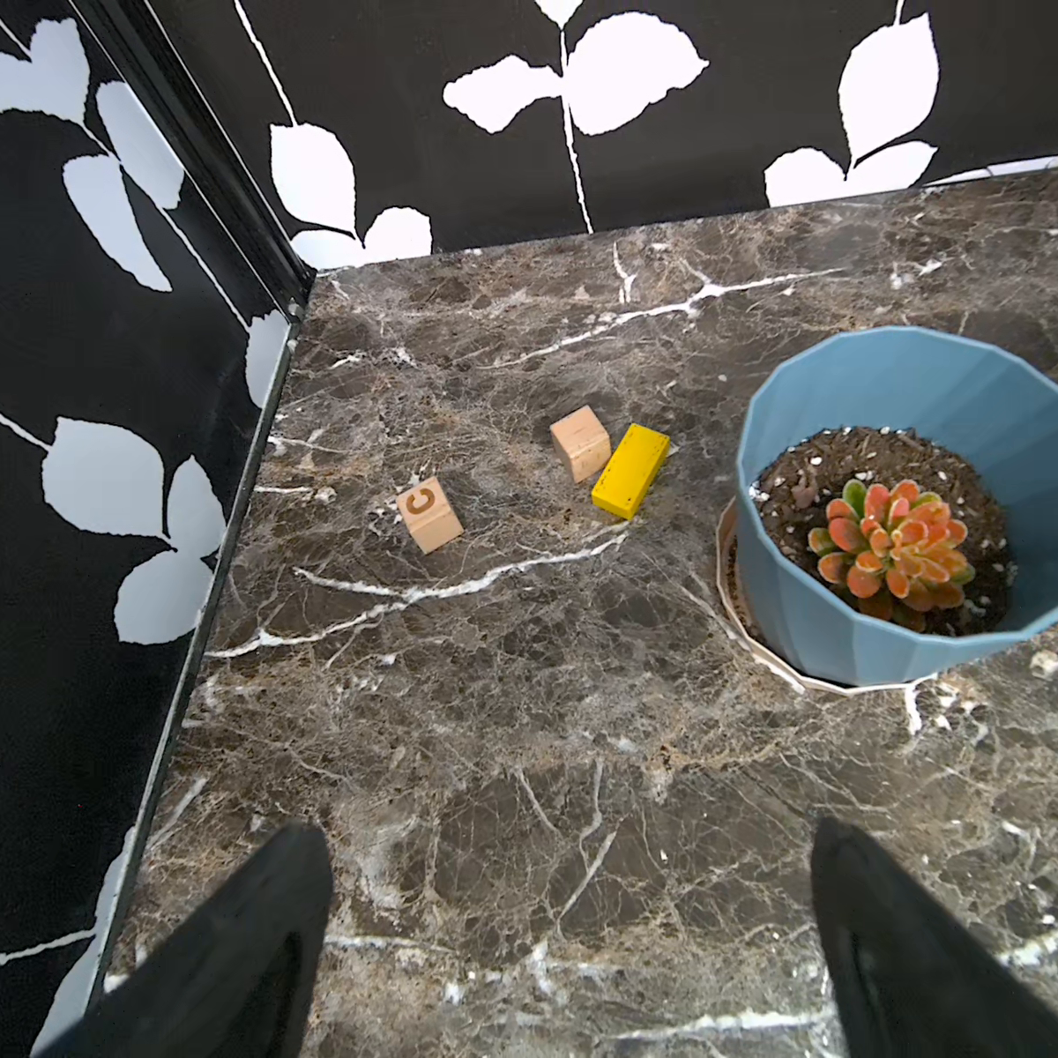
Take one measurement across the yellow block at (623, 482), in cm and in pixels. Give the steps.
Actual size ~ 6.2 cm
Edge pixels: (608, 512), (651, 430)
Size in pixels = sqrt((651 - 608)**2 + (512 - 430)**2) = 93 px
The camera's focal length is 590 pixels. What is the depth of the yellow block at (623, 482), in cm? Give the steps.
Depth = focal length * actual size / size in pixels = 590 * 6.2 / 93 = 39.3 cm
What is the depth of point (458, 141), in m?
0.489
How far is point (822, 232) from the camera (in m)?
0.482
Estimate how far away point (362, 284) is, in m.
0.540
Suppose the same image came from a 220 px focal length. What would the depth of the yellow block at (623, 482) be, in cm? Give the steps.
Depth = focal length * actual size / size in pixels = 220 * 6.2 / 93 = 14.7 cm
